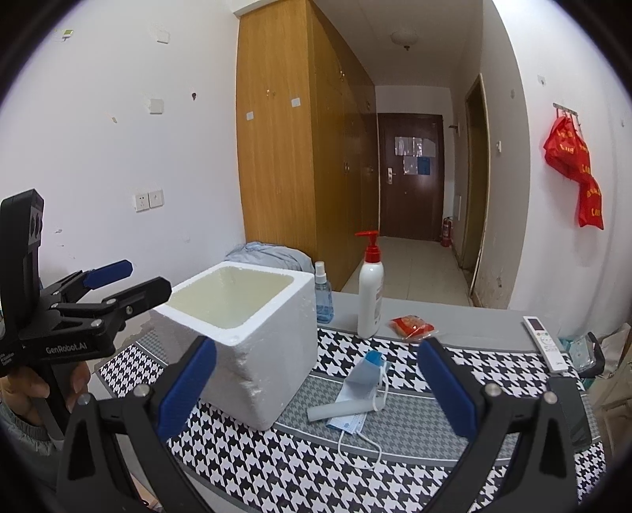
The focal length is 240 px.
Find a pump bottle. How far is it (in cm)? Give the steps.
Location: (371, 292)
Opposite edges: (358, 284), (383, 284)
Size in the image = 383 - 358 = 25 px
Real size ≈ 4.5 cm
Depth = focal length × real size / size in the image = 240 × 4.5 / 25 = 43.2 cm
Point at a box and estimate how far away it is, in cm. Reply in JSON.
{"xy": [252, 335], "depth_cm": 22.0}
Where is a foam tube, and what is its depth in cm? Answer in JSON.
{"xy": [342, 409], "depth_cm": 28.1}
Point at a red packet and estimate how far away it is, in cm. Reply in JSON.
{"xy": [411, 326], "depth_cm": 43.1}
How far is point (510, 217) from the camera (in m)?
1.129
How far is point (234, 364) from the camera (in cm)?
21.1
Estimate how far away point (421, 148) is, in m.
3.153
